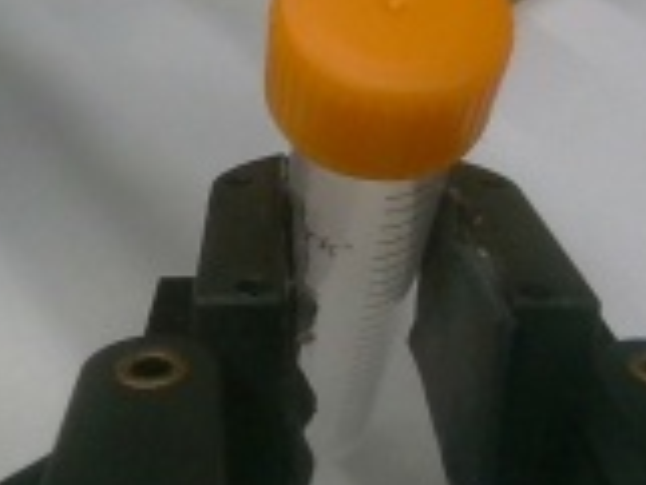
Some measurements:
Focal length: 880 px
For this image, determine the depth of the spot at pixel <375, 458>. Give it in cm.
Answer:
About 20.2 centimetres
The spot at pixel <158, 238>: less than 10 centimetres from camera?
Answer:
No
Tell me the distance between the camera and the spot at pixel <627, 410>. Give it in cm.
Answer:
About 6.7 centimetres
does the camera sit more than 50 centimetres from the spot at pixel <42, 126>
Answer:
No
